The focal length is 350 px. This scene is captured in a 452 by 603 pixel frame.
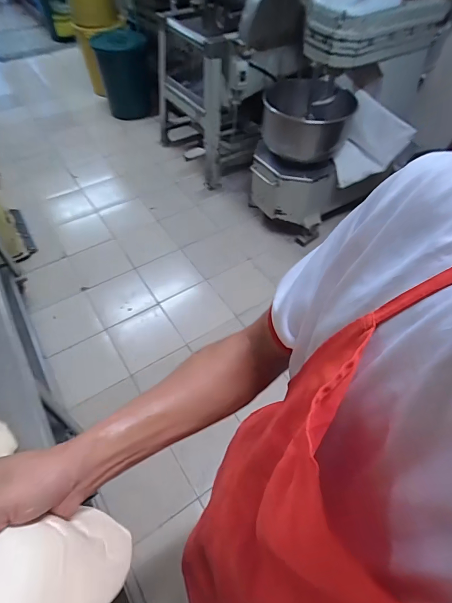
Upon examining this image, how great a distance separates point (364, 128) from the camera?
1.667m

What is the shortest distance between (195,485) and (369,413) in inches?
49.79

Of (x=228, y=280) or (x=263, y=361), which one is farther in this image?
(x=228, y=280)

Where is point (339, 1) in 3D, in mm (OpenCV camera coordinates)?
(417, -1100, 1279)

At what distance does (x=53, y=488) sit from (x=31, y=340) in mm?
1550

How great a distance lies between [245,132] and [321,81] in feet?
2.736

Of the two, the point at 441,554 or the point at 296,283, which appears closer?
the point at 441,554

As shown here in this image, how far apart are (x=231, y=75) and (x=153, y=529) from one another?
6.951 feet

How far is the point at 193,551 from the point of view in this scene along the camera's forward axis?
594 millimetres

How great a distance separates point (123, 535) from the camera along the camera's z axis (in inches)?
13.92

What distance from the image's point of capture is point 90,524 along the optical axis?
0.338 m

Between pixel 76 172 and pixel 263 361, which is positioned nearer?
pixel 263 361

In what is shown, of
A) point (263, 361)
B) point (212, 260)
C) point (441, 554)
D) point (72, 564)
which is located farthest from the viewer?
point (212, 260)

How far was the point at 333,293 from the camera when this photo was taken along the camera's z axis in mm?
285

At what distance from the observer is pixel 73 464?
31.0 centimetres

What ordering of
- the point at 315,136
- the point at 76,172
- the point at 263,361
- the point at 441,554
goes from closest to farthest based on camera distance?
the point at 441,554, the point at 263,361, the point at 315,136, the point at 76,172

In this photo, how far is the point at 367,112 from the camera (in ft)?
5.330

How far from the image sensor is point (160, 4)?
2225mm

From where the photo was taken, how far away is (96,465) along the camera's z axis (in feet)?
1.064

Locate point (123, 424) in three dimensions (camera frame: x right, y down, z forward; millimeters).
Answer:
(-103, 124, 350)

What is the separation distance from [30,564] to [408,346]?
32.5cm

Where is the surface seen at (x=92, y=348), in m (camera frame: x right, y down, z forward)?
(-0.644, 0.225, 1.675)

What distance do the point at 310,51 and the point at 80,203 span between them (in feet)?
5.570
